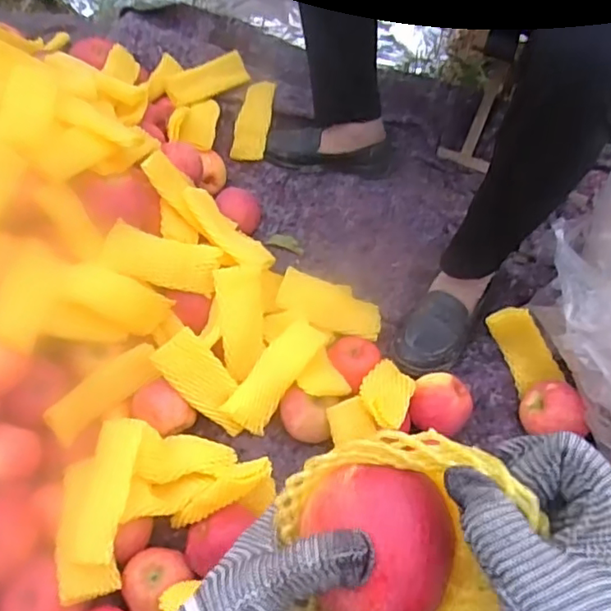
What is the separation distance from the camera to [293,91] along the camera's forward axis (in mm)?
1226

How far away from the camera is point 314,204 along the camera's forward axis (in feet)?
3.465

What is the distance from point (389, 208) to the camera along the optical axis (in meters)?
1.047

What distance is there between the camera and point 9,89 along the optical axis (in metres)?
0.771

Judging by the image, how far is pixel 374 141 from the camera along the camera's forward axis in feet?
3.518

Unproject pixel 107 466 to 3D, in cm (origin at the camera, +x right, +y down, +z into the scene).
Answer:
(-21.8, 17.7, 66.1)

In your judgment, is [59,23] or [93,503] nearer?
[93,503]

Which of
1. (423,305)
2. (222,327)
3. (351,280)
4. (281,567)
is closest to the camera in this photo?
(281,567)

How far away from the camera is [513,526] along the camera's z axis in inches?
9.23

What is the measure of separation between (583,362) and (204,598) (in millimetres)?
538

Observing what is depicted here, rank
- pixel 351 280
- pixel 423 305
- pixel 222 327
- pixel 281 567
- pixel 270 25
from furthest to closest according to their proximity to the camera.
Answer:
pixel 270 25, pixel 351 280, pixel 423 305, pixel 222 327, pixel 281 567

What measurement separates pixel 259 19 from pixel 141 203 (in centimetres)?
70.0

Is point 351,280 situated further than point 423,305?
Yes

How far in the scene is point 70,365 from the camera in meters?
0.724

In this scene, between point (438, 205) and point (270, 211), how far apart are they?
0.293 meters

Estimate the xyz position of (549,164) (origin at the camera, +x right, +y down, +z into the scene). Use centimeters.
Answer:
(26.8, -15.5, 65.7)

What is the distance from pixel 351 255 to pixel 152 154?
1.153 feet

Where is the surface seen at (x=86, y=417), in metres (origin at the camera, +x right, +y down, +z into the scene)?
(-0.266, 0.136, 0.726)

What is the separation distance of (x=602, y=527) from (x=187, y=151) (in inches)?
33.31

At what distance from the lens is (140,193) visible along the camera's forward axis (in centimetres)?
81.4

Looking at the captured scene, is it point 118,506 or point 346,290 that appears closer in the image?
point 118,506

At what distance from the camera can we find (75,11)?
1359mm

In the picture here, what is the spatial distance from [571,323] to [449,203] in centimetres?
44.3
